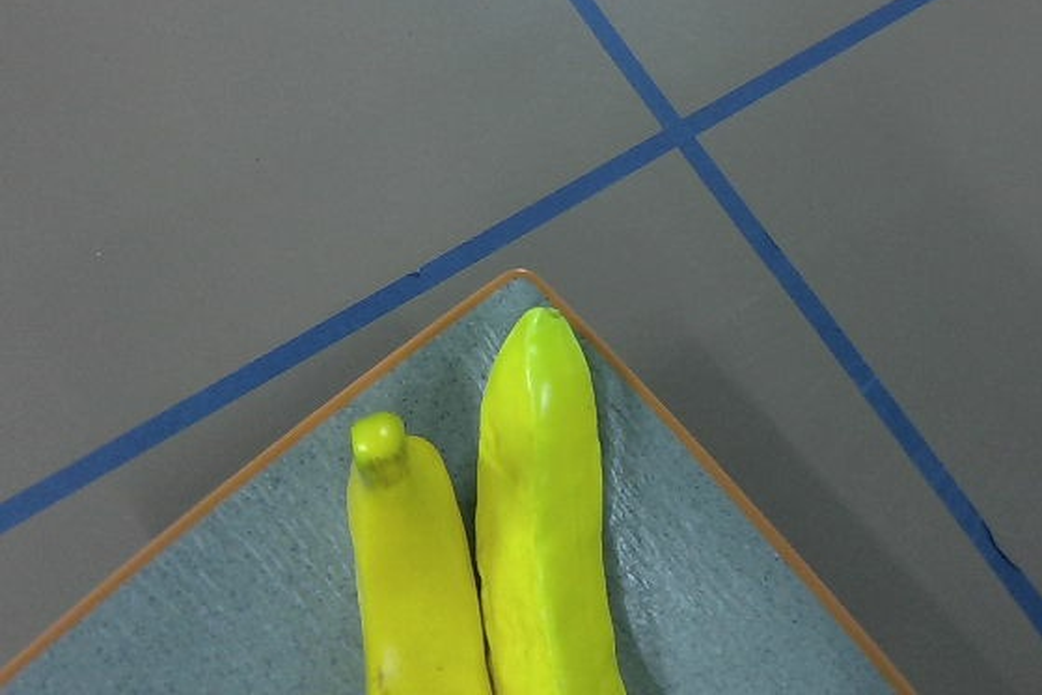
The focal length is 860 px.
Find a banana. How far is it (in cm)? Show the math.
Pixel: (416, 584)
Endpoints: (356, 561), (466, 550)
Span in pixels = √((466 - 356)² + (561 - 550)²) = 111 px
Physical span ≈ 3.1 cm
Distance from the camera = focal length · physical span / span in pixels = 860 · 3.1 / 111 = 24.0 cm
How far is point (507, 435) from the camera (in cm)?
26.1
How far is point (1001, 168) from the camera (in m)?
0.410
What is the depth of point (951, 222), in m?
0.397
